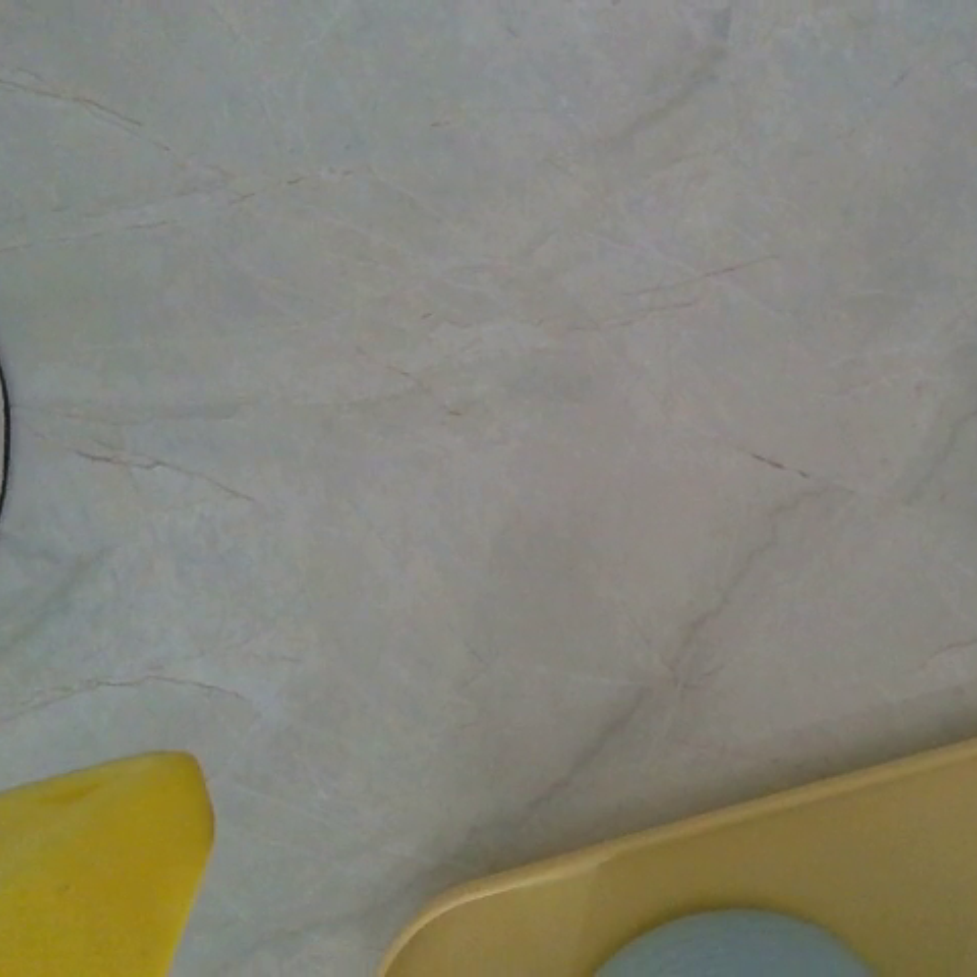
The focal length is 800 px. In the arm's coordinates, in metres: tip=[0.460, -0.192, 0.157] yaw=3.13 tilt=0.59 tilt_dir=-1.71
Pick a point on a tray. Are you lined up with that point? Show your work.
Tray: pixel (878, 845)
Going straight down, the gripper lands at: (565, 679)
Error right in the image ≈ 0.087 m
Error up in the image ≈ -0.047 m
Image right, in the arm's axes = (cos(yaw), sin(yaw)) = (cos(3.13), sin(3.13)) = (-1.000, 0.012)
Image up, in the arm's axes = (-sin(yaw), cos(yaw)) = (-0.012, -1.000)
Move = error right × image right + error up × image up = 0.087 × (-1.000, 0.012) + (-0.047) × (-0.012, -1.000) = (-0.086, 0.048) m
New position = tip + move = (0.460, -0.192) + (-0.086, 0.048) = (0.374, -0.144) m
Distance to move = √((-0.086)² + 0.048²) = 0.098 m
Lined up (within 0.02 m)? 0.098 ≥ 0.02, so no
